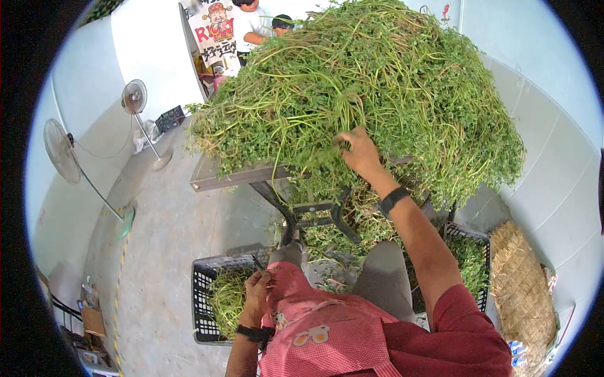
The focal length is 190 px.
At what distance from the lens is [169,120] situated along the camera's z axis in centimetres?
253.0

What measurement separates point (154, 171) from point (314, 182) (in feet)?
7.057

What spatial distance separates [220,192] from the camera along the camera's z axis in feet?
4.567

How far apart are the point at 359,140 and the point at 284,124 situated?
0.193m

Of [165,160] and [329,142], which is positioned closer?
[329,142]

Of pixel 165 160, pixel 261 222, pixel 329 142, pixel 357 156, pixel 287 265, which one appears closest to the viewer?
pixel 357 156

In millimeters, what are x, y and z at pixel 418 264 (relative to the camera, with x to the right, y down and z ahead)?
(168, 123, 284)

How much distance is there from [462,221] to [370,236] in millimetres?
818

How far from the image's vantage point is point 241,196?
53.11 inches

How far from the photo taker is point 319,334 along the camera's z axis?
0.260m

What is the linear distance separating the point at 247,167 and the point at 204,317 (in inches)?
31.28

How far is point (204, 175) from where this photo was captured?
49.9cm

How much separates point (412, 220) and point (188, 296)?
127.4cm

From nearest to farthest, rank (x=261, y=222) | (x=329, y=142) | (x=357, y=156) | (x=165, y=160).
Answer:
1. (x=357, y=156)
2. (x=329, y=142)
3. (x=261, y=222)
4. (x=165, y=160)

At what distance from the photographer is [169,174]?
1633mm

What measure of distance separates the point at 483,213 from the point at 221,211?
1.927 meters

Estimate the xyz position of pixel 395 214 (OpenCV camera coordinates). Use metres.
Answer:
(0.135, 0.039, 0.329)

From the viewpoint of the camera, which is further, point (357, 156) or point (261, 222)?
point (261, 222)

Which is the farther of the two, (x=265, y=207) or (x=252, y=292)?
(x=265, y=207)

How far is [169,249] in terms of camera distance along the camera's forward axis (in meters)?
1.066

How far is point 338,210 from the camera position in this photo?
2.679ft

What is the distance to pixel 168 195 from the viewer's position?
4.519 feet

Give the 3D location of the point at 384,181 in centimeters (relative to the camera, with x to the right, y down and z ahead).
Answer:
(12.2, -2.1, 35.4)
